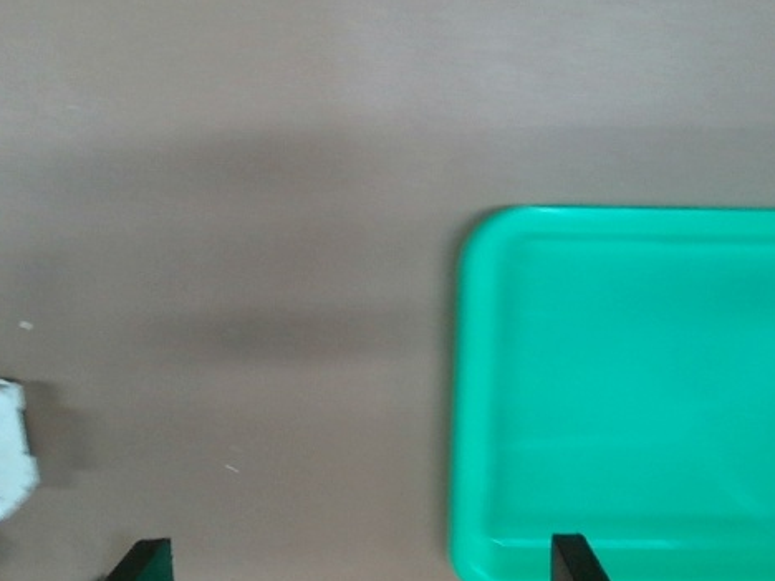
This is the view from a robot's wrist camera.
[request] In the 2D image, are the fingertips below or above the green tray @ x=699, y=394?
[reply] below
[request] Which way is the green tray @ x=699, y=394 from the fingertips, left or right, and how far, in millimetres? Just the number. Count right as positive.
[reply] +204
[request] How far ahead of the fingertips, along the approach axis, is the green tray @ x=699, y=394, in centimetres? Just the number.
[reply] 24.6
